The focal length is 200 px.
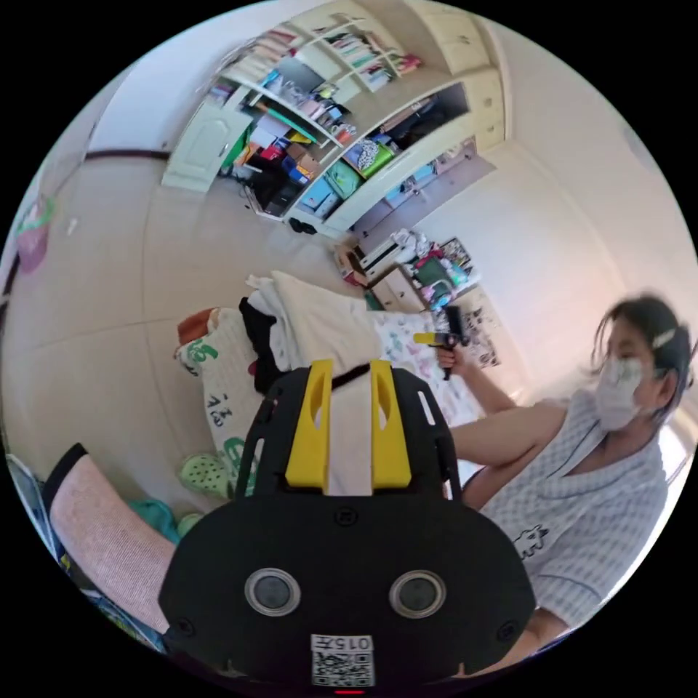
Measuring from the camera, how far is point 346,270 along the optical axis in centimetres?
212.4

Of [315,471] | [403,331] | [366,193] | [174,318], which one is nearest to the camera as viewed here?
[315,471]

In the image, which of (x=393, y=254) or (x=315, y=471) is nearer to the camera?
(x=315, y=471)

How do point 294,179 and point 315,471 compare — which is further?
point 294,179

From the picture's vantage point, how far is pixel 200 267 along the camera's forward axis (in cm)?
100.8

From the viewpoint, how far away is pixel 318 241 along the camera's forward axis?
7.151ft

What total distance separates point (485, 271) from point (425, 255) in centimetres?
83.8

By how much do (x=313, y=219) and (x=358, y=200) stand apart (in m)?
0.594

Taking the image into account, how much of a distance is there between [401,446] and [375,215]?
10.810ft

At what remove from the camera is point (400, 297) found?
2.183 metres

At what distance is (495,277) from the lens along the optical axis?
6.829 ft

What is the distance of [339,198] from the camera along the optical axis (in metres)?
2.015

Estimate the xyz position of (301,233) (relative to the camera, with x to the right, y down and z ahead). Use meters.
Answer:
(-0.571, -1.356, 1.995)

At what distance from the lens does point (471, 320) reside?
6.870 ft

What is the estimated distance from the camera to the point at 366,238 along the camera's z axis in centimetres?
276.7

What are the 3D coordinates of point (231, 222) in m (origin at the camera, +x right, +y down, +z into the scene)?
(-1.026, -1.132, 1.327)

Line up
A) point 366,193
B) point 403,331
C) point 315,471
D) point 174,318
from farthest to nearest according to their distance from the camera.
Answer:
point 366,193, point 403,331, point 174,318, point 315,471

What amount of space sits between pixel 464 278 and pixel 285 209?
2.135m

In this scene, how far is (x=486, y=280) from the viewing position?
2163mm

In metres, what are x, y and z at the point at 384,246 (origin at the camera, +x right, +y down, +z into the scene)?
(0.378, -1.285, 2.177)

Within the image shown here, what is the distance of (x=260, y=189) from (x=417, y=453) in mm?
2511

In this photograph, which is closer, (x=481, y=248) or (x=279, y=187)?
(x=279, y=187)

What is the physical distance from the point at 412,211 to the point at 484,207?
983mm
